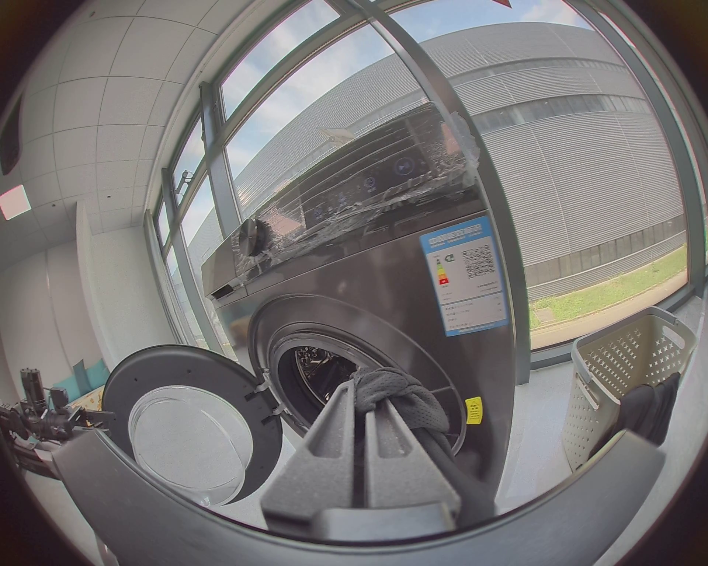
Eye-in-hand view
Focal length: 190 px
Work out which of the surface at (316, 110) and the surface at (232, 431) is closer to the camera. surface at (232, 431)
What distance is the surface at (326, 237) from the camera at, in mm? 219
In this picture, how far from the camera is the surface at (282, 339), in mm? 329
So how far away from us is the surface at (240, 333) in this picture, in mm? 398
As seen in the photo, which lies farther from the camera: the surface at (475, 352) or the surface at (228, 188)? surface at (228, 188)
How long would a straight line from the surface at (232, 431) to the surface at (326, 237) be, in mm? 492
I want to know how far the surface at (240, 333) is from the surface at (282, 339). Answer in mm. 150
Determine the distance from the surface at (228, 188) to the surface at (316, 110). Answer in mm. 927
